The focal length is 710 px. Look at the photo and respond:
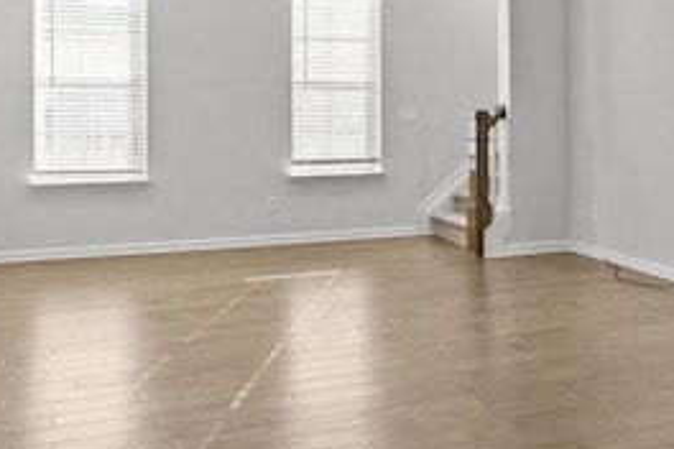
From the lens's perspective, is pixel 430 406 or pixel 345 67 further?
pixel 345 67

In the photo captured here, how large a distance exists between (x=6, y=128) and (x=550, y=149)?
4.54 metres

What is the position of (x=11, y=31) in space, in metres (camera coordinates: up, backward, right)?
(1.60, -5.80, -2.65)

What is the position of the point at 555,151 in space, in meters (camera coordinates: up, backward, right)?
(0.65, -6.00, 1.90)

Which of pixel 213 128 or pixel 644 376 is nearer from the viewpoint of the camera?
pixel 644 376

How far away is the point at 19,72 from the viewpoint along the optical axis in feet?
19.2

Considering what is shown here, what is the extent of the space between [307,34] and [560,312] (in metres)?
3.63

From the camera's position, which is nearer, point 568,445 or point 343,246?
point 568,445

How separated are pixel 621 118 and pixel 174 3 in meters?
3.90

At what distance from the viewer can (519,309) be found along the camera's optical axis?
4.31 metres

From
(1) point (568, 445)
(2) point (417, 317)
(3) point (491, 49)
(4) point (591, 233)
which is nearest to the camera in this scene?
(1) point (568, 445)

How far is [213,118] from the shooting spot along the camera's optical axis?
20.9 ft

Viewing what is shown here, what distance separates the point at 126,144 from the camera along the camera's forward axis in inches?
243

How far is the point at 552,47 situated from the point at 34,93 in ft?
14.4

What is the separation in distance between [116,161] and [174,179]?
0.51m

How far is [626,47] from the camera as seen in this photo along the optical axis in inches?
208

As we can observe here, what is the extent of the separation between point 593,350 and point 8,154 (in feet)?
15.7

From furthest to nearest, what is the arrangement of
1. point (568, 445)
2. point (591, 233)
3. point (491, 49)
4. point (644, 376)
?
point (491, 49), point (591, 233), point (644, 376), point (568, 445)

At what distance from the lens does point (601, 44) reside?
5565 mm

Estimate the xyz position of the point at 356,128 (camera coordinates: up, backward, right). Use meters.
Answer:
(0.95, -6.77, 0.20)

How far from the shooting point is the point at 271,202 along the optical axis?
660 cm

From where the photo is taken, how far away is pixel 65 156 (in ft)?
19.9

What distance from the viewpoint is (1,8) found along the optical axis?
576cm
